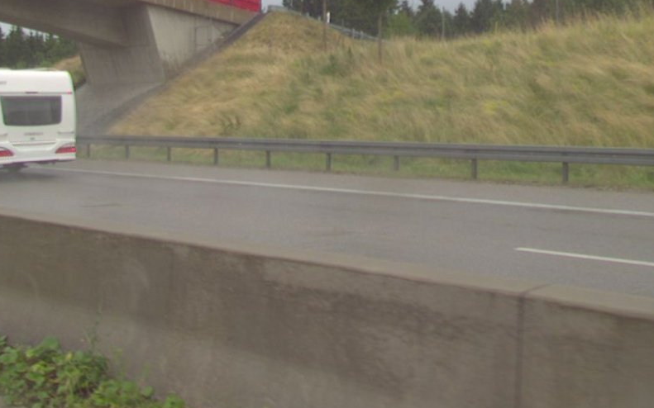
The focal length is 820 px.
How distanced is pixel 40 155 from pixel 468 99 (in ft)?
41.3

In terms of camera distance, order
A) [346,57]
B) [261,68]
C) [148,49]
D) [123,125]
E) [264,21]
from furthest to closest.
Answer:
[264,21], [148,49], [261,68], [346,57], [123,125]

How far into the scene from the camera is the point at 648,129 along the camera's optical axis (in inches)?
759

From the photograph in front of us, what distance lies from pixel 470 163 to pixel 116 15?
828 inches

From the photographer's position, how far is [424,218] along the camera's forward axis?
11679mm

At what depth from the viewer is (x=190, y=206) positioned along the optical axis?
45.4 feet

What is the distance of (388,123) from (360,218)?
12.7 metres

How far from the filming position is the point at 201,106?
31.2 meters

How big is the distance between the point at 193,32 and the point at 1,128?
2010 centimetres

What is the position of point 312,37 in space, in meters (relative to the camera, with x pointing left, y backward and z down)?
(0.70, -37.64, -7.49)

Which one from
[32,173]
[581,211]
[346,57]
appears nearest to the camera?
[581,211]

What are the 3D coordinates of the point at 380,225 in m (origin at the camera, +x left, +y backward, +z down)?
(-0.72, -11.33, 0.27)

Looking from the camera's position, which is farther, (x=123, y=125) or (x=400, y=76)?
(x=400, y=76)

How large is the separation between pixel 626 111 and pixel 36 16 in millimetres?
23559

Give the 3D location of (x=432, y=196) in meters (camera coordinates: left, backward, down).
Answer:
(-1.85, -14.63, -0.14)

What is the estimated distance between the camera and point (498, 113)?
22.8m

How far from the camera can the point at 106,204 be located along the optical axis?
14.0 m

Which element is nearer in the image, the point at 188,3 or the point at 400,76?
the point at 400,76

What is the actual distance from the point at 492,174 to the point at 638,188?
15.1 ft

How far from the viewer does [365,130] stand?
80.3 ft

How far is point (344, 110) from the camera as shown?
2648 centimetres

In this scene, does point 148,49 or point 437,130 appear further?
point 148,49

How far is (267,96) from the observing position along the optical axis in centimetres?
2931
